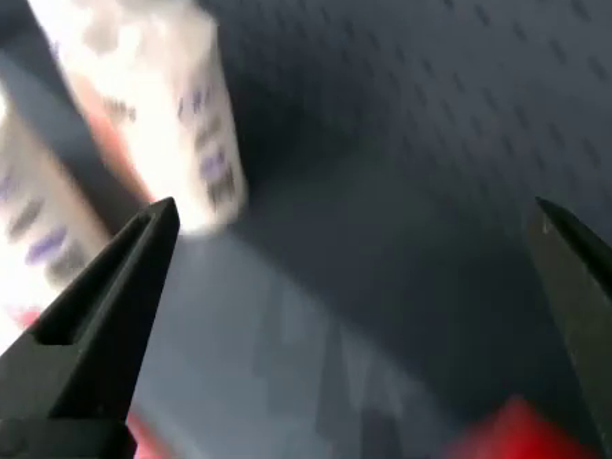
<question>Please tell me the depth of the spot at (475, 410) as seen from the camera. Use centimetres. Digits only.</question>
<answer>29.2</answer>
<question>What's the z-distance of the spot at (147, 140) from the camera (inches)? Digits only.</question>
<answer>11.1</answer>
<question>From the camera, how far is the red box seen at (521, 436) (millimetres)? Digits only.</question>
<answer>175</answer>
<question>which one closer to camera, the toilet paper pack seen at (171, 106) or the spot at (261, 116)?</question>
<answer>toilet paper pack seen at (171, 106)</answer>
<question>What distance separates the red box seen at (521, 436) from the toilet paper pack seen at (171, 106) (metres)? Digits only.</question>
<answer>0.240</answer>
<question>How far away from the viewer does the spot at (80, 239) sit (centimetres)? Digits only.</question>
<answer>30.9</answer>
